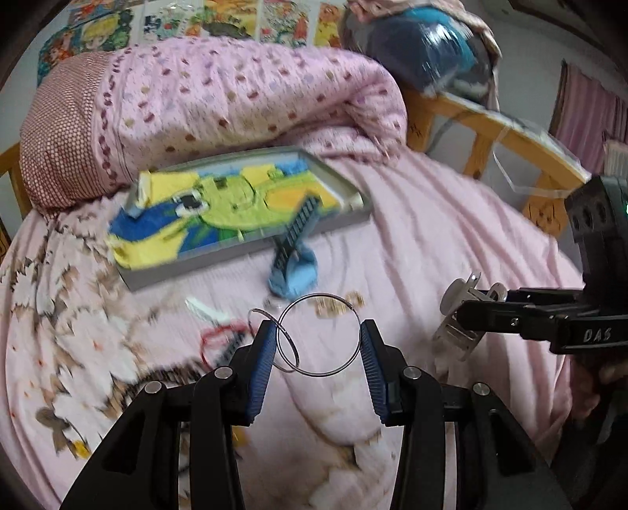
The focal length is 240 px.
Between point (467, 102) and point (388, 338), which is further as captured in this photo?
point (467, 102)

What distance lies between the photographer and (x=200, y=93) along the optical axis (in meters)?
0.32

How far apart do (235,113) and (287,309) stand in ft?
1.14

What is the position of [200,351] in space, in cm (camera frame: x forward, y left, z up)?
(18.2, 10.0, -8.3)

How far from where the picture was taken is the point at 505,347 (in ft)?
0.65

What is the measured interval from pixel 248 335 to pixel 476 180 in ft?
1.99

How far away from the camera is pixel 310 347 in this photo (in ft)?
0.67

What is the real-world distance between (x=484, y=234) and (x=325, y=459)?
40.5 cm

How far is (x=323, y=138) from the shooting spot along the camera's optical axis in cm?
51.2

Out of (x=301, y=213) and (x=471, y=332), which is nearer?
(x=471, y=332)

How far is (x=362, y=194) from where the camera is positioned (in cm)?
36.3

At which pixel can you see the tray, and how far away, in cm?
[346,214], 31.3 cm

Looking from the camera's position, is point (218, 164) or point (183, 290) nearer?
point (183, 290)

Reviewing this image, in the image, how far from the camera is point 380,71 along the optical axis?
0.40 metres

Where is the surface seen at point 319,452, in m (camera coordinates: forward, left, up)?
(0.134, -0.004, -0.144)

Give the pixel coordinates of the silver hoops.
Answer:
(320,334)

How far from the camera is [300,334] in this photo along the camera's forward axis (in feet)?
0.70

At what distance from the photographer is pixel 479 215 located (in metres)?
0.38

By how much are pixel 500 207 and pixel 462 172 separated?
0.541 ft
